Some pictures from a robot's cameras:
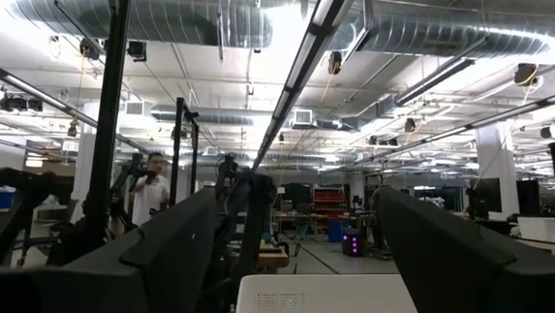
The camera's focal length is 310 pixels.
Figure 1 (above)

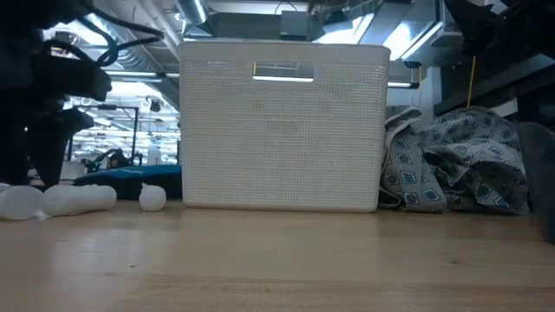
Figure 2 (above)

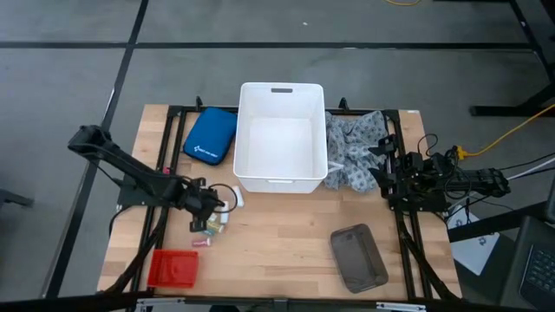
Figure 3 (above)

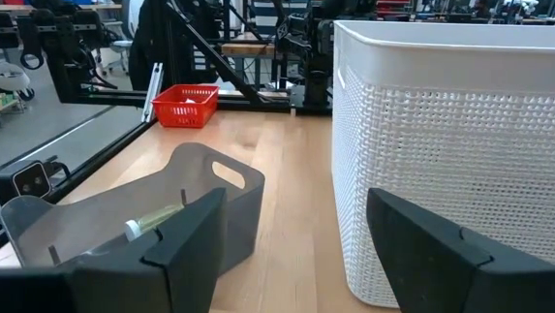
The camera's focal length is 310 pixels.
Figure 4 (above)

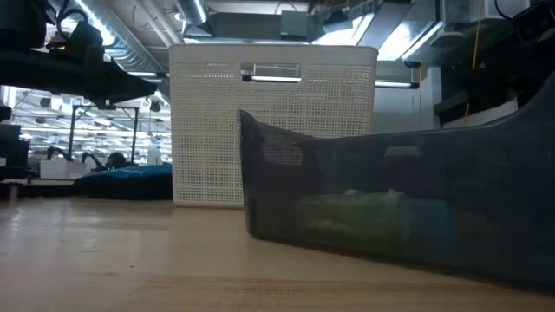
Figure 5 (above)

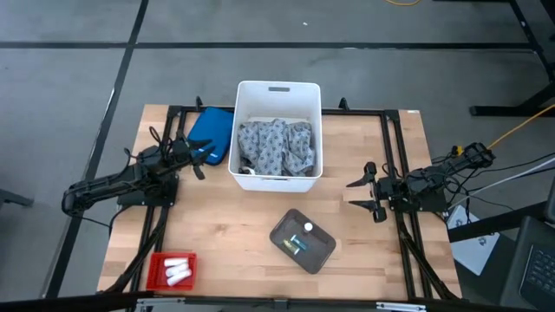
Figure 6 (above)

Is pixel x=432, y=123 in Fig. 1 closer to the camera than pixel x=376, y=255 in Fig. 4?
no
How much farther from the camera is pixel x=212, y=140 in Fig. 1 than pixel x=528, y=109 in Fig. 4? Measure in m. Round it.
5.7 m
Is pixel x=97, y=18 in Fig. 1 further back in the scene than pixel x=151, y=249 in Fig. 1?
yes
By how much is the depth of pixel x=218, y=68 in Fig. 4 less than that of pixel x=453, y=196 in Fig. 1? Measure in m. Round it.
4.5 m
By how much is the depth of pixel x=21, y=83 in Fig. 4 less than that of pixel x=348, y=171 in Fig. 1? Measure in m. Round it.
2.3 m
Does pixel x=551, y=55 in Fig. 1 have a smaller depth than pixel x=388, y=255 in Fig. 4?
no
